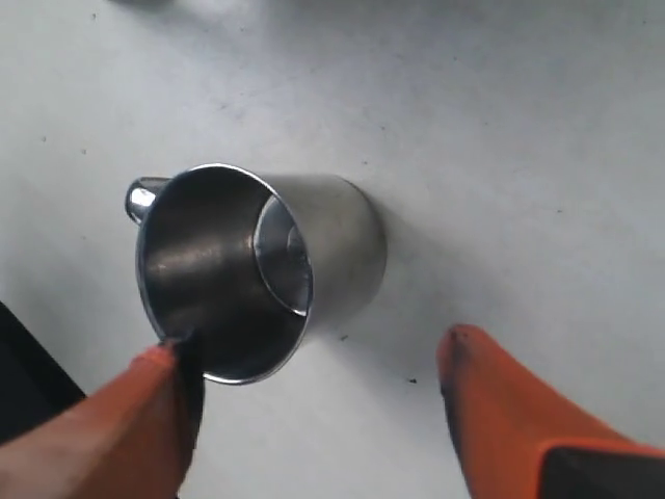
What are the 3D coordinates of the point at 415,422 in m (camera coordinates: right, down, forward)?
(0.039, 0.089, 0.237)

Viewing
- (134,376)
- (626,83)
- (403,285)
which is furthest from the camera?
(403,285)

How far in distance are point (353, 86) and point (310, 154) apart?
38 mm

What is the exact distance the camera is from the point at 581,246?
203 mm

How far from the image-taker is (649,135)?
0.189m

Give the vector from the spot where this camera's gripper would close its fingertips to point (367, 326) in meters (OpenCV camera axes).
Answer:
(0.018, 0.015, 0.123)

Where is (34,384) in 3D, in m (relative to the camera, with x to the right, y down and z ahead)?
(-0.205, 0.108, 0.357)

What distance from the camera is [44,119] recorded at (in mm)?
356

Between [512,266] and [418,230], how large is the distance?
1.71 inches

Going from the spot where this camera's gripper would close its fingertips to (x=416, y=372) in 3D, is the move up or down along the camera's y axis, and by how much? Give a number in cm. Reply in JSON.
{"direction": "down", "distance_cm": 3.4}

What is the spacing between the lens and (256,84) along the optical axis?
265mm

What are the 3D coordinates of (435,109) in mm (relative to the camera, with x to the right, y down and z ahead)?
(46, -52, 226)

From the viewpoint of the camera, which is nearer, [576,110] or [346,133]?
[576,110]

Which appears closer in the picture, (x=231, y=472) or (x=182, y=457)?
(x=182, y=457)

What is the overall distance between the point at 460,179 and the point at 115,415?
0.178 m

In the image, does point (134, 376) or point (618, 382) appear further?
point (618, 382)

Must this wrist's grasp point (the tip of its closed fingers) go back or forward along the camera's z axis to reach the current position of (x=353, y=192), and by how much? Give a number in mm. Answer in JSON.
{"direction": "forward", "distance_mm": 109}

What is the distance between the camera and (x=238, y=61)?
0.882 feet

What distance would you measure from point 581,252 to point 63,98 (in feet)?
1.061

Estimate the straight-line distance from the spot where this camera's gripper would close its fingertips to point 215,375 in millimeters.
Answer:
74

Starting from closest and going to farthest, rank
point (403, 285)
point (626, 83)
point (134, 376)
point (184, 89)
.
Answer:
point (134, 376) < point (626, 83) < point (403, 285) < point (184, 89)

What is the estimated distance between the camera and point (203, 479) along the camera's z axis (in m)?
0.302

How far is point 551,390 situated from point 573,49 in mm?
155

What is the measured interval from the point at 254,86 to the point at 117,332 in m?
0.180

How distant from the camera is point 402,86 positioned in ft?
0.759

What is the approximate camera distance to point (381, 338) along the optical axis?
0.790 ft

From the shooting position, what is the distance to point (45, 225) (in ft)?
1.197
